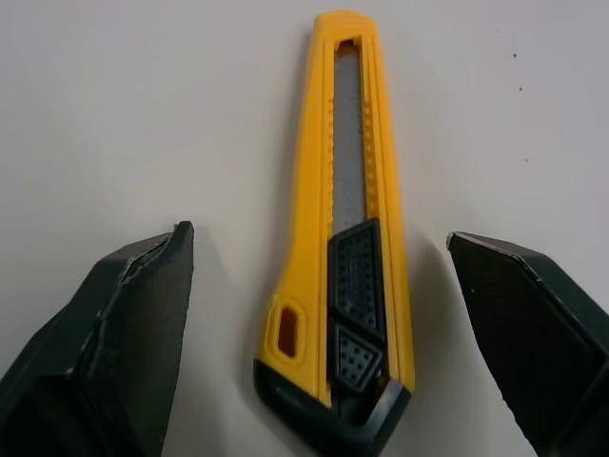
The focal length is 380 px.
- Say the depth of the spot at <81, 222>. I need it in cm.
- 9.9 centimeters.
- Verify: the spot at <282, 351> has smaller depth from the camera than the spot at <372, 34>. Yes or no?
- Yes.
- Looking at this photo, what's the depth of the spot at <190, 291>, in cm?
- 9.3 centimeters.
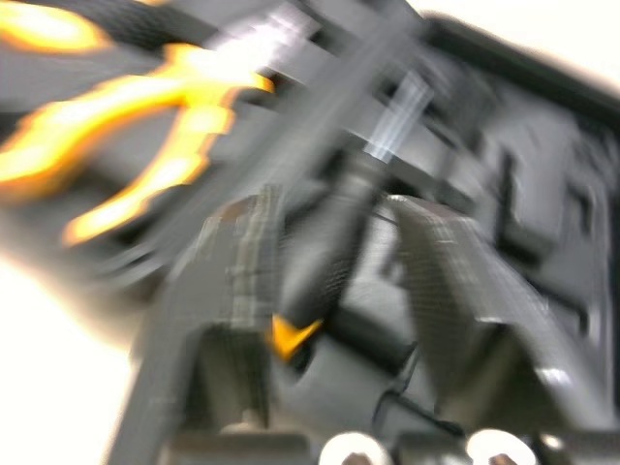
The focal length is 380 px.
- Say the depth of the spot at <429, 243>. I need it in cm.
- 7.1 centimeters.
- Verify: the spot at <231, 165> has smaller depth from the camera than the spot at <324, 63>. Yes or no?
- Yes.
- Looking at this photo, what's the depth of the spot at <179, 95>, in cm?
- 13.7 centimeters.
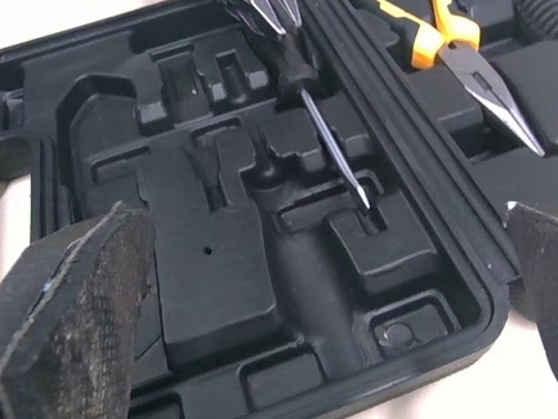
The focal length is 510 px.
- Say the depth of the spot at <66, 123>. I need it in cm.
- 25.0 centimeters.
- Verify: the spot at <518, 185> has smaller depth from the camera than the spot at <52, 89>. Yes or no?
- Yes.
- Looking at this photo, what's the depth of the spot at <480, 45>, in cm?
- 23.8 centimeters.
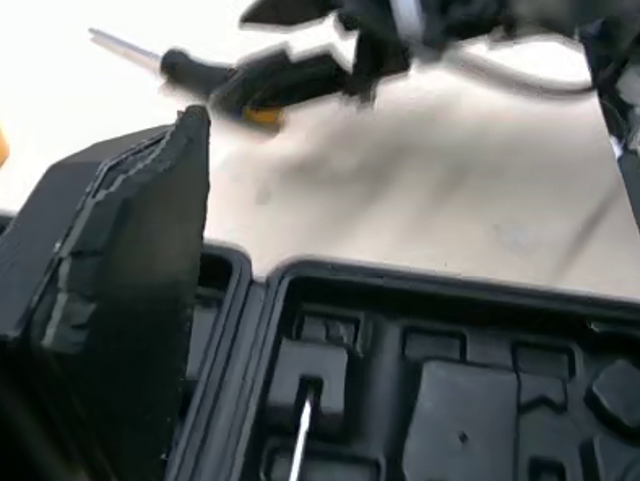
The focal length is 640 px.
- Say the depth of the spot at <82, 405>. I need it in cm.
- 6.2 centimeters.
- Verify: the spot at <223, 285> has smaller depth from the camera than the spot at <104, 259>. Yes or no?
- No.
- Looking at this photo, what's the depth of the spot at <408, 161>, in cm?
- 38.6 centimeters.
